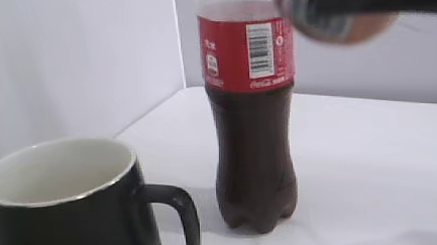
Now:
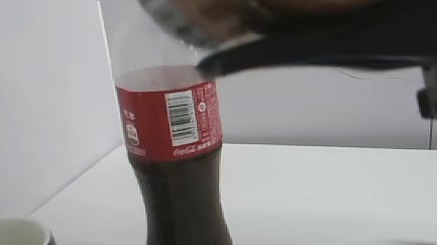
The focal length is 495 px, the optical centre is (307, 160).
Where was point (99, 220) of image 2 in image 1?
[165, 154]
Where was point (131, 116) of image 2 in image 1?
[212, 46]
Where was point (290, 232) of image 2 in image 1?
[348, 177]
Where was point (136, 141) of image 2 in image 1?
[215, 72]
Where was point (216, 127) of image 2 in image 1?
[290, 63]
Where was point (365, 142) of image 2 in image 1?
[424, 97]
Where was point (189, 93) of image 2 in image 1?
[268, 25]
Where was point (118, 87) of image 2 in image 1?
[200, 16]
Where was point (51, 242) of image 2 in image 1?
[137, 162]
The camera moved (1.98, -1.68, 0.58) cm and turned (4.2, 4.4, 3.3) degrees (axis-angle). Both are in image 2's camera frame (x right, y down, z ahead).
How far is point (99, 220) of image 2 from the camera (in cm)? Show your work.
In image 1: (165, 154)
Lens distortion: small
Without the rotation = (165, 154) rotated by (-4.2, -4.4, -3.3) degrees = (123, 200)
Parallax in x = 123 - 99 = 24 px
Pixels from centre = 123 - 307 = -184 px
Depth = (focal length * move right - pixels from centre * move ahead) / parallax = (495 * 1.98 - (-184) * 0.58) / 24 = (980.1 - (-106.72)) / 24 = 1086.82 / 24 = 45.3 cm
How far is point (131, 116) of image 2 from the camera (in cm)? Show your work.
In image 1: (212, 46)
Lens distortion: small
Without the rotation = (212, 46) rotated by (-4.2, -4.4, -3.3) degrees = (168, 89)
Parallax in x = 168 - 131 = 37 px
Pixels from centre = 168 - 307 = -139 px
Depth = (focal length * move right - pixels from centre * move ahead) / parallax = (495 * 1.98 - (-139) * 0.58) / 37 = (980.1 - (-80.62)) / 37 = 1060.72 / 37 = 28.7 cm
